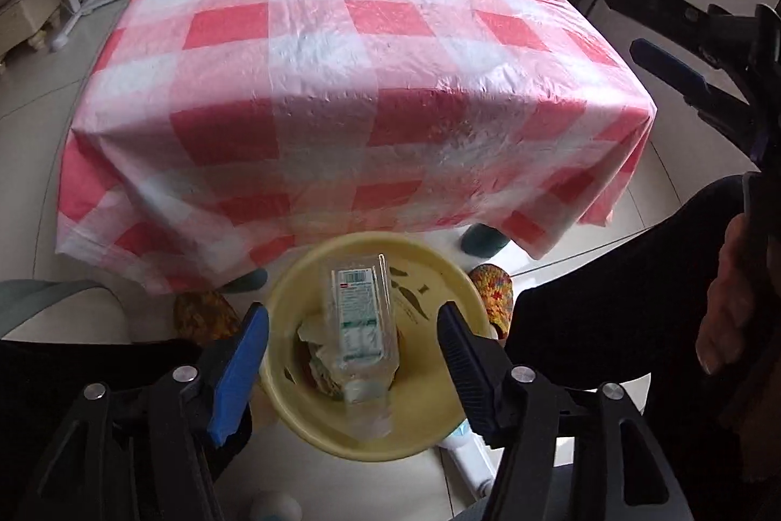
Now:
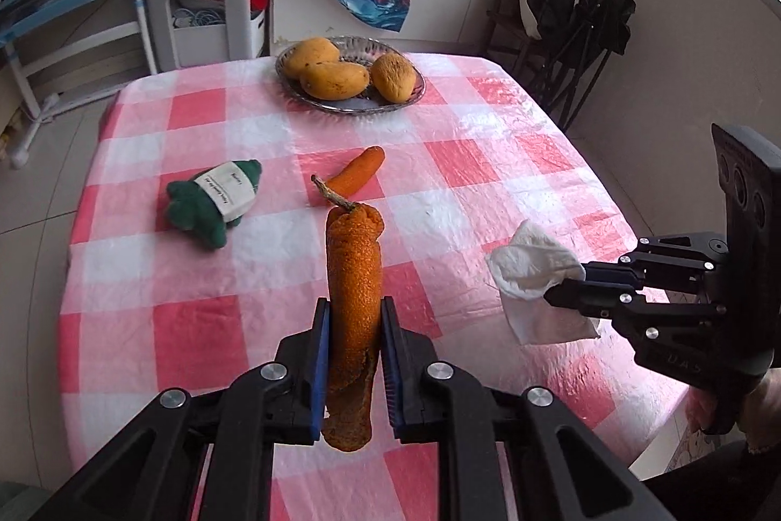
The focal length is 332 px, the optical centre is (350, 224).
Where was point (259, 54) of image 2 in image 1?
out of view
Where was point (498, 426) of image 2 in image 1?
on the gripper
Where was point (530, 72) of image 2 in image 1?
out of view
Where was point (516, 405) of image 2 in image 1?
on the gripper
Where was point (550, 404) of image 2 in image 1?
on the gripper
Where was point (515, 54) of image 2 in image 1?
out of view
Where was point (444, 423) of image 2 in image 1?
on the gripper
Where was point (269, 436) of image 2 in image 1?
on the gripper
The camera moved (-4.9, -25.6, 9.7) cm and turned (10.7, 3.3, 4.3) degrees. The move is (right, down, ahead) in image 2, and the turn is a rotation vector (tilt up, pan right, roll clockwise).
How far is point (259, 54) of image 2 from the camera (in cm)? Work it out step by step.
In image 1: out of view, so can't triangulate
Depth by eye ≈ 104.1 cm
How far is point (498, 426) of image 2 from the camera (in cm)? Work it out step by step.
In image 1: it moves with the camera, so can't triangulate
Depth by eye ≈ 6.4 cm
